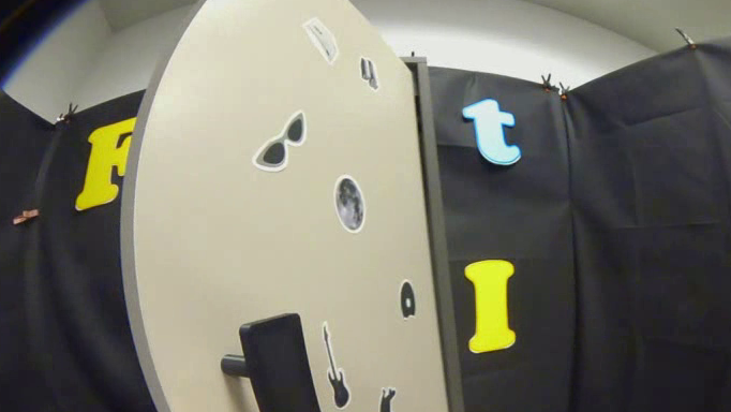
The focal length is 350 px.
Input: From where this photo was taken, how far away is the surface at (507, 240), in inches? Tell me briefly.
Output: The range from the camera to the surface at (507, 240) is 41.5 inches.
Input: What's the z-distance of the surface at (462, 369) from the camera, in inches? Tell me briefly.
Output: Relative to the camera, the surface at (462, 369) sits at a depth of 37.3 inches.
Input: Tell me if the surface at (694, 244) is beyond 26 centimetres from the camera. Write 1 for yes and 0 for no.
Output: 1
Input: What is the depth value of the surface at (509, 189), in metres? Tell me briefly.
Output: In camera coordinates, the surface at (509, 189) has a depth of 1.093 metres.
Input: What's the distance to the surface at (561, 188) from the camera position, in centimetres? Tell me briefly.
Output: The surface at (561, 188) sits 112.6 centimetres from the camera.
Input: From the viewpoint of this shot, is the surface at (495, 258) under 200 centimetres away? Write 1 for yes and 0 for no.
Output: 1
